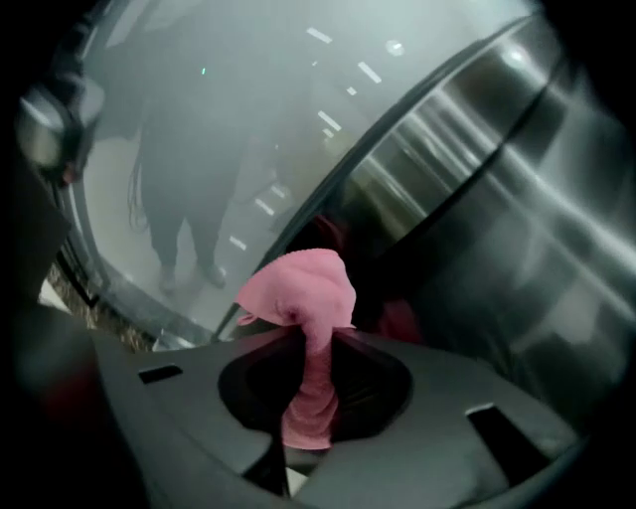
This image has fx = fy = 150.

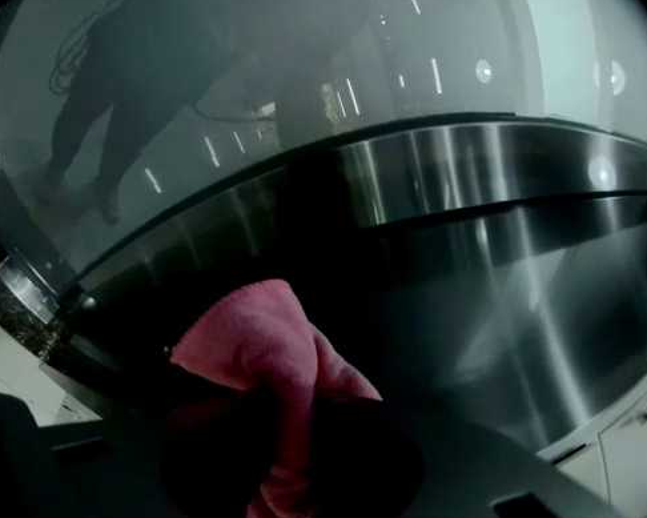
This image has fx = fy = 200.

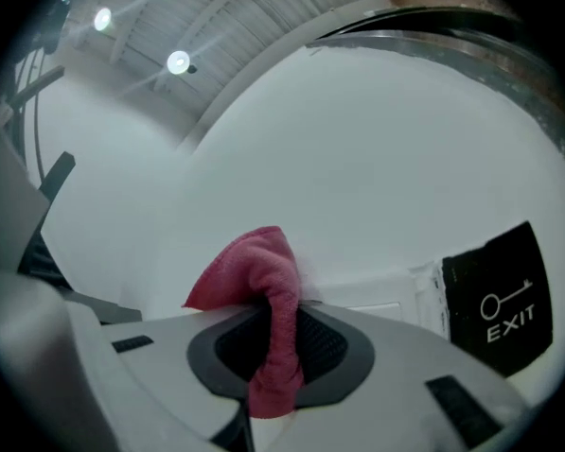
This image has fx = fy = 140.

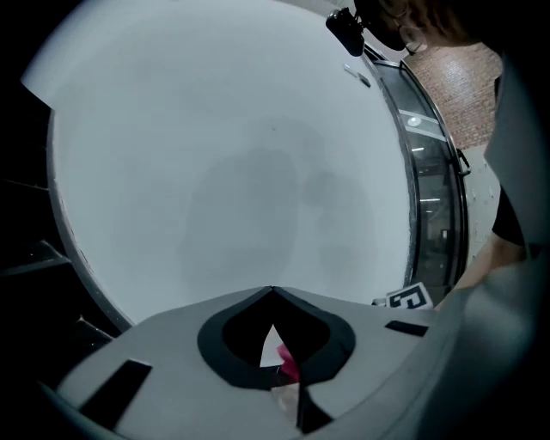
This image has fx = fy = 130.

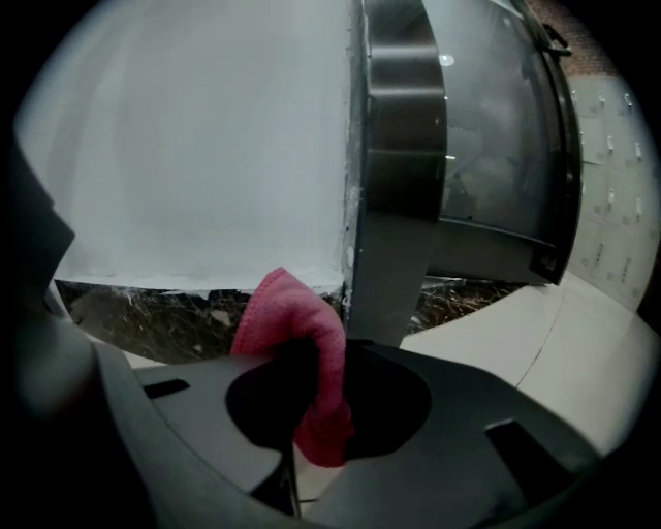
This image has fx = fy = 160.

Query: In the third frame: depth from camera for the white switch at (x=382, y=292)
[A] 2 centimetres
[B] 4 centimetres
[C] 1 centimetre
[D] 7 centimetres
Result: [D]
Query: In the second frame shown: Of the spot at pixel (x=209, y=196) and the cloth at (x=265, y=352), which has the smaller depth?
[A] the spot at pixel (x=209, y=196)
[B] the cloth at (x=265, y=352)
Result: [B]
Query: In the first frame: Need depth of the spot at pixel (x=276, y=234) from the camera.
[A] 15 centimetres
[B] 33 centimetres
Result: [A]
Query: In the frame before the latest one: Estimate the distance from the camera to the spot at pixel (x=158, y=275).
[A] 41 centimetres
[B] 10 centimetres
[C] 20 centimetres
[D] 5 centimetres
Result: [C]
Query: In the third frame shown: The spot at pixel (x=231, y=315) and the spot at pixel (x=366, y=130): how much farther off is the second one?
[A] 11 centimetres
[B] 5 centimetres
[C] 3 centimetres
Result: [B]
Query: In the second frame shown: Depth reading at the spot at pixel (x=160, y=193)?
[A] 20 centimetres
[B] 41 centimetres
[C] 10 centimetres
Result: [A]
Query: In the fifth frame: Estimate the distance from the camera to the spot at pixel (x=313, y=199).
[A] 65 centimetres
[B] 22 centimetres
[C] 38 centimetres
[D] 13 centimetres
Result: [D]
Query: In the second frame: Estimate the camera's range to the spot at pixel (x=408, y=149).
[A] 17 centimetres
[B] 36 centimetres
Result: [A]
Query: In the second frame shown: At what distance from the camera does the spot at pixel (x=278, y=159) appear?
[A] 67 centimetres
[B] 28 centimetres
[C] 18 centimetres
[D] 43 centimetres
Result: [C]
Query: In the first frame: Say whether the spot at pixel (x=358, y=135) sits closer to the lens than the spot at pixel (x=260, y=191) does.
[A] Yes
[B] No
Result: [A]
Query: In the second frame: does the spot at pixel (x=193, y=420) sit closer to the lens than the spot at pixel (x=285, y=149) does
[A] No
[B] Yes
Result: [B]
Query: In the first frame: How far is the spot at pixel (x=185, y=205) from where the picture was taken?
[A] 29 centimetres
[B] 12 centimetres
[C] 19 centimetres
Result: [B]
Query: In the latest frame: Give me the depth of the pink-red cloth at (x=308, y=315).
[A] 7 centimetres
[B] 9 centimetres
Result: [B]
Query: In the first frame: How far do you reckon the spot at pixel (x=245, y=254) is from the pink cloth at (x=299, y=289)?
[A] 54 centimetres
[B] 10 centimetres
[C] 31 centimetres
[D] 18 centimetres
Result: [B]
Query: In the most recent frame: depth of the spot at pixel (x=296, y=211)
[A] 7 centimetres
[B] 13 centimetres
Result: [B]
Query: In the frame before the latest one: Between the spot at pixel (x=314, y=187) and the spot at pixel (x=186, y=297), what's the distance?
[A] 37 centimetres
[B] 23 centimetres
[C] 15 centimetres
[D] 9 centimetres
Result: [A]
